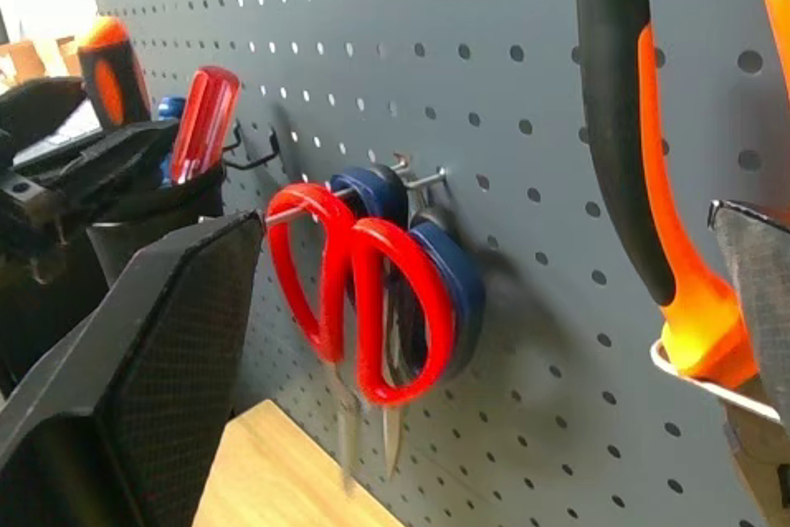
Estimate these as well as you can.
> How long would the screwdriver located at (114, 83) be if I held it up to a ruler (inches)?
Estimated 1.9 inches.
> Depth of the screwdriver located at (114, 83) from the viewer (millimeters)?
Around 293 millimeters.
